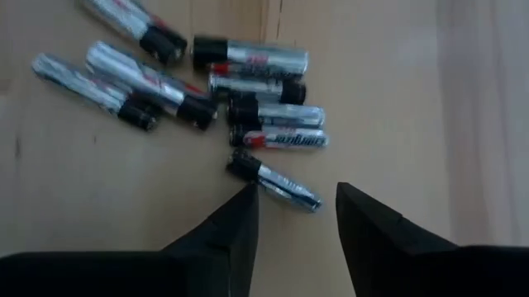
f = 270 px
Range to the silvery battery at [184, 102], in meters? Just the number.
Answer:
0.105
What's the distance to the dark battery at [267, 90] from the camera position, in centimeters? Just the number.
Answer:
11.5
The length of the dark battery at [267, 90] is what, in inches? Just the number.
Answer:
1.7
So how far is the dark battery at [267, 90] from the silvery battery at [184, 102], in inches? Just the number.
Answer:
1.4
